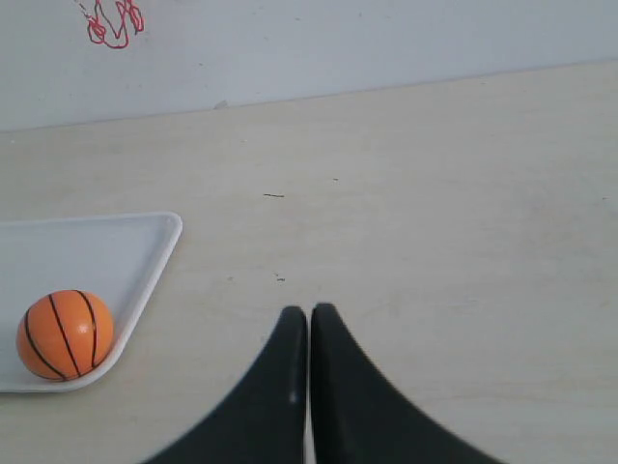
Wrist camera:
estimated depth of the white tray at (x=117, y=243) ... 0.454 m
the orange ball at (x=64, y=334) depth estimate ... 0.311 m
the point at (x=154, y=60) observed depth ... 0.663 m
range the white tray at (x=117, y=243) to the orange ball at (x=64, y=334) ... 0.154 m
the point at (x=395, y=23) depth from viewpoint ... 0.607 m
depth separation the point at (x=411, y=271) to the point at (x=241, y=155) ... 0.199 m
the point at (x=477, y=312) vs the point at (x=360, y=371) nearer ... the point at (x=360, y=371)
